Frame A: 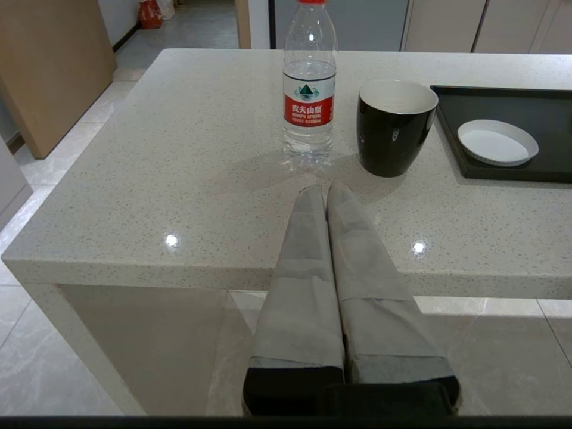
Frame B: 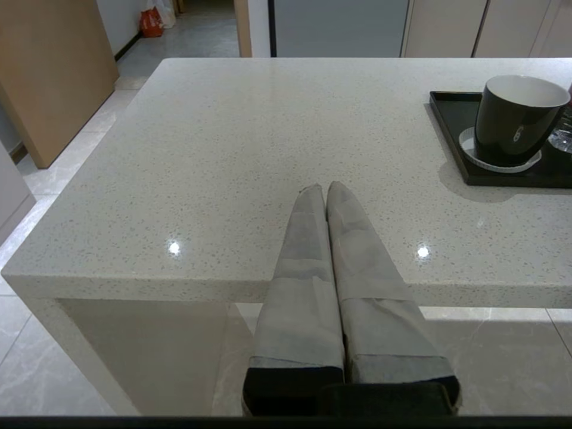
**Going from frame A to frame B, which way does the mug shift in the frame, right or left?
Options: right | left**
right

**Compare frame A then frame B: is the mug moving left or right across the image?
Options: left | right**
right

